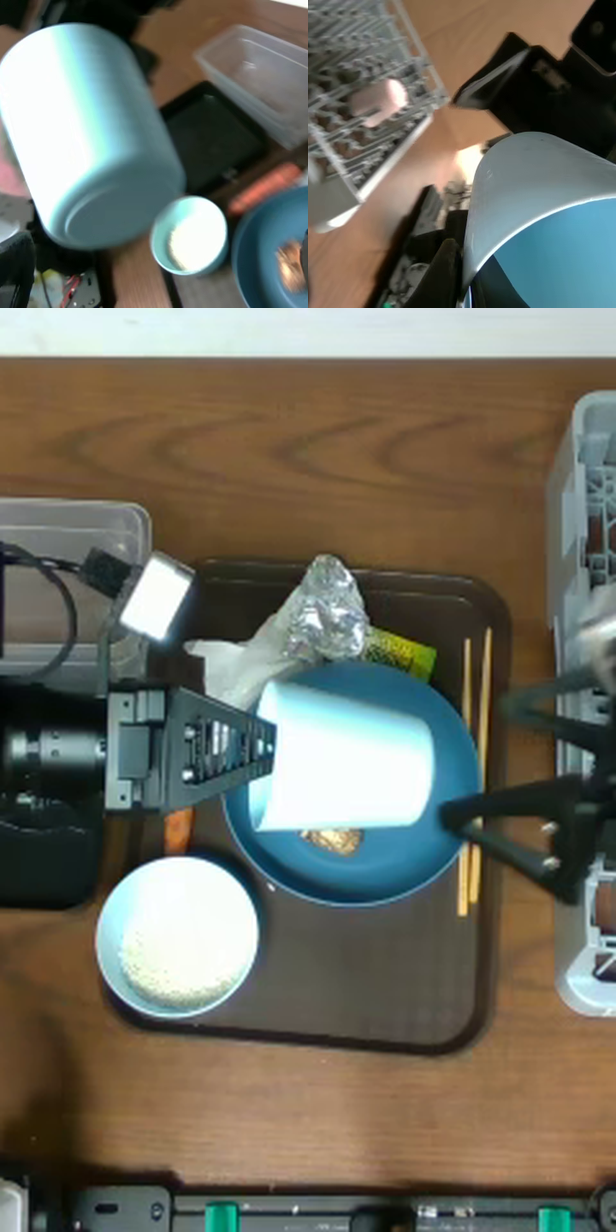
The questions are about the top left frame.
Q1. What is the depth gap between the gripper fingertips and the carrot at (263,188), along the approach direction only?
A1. 0.298 metres

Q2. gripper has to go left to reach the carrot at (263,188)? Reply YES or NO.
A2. NO

